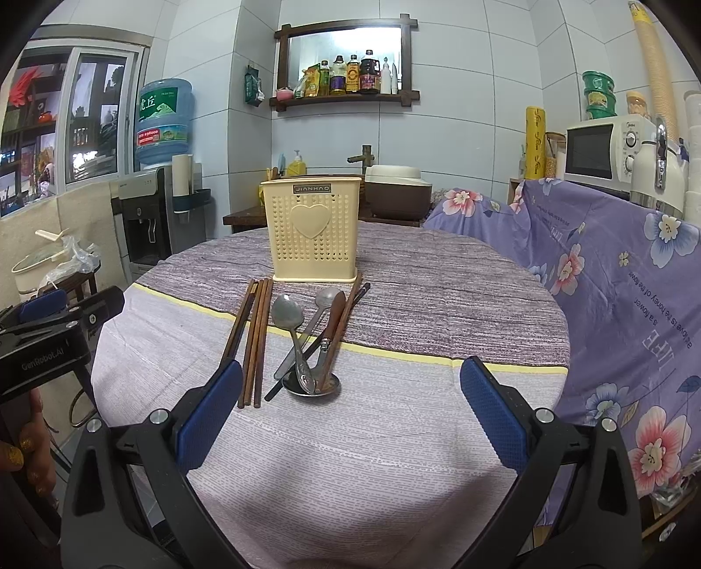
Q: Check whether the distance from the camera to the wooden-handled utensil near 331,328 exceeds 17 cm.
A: yes
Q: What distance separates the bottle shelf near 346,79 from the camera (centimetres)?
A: It's 103.5 cm away.
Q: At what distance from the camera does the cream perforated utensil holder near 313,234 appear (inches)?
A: About 15.0 in from the camera.
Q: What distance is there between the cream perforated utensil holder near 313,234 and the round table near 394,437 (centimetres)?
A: I'd say 29.2 cm.
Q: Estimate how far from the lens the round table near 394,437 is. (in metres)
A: 0.167 m from the camera.
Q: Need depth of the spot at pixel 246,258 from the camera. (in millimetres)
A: The spot at pixel 246,258 sits about 517 mm away.
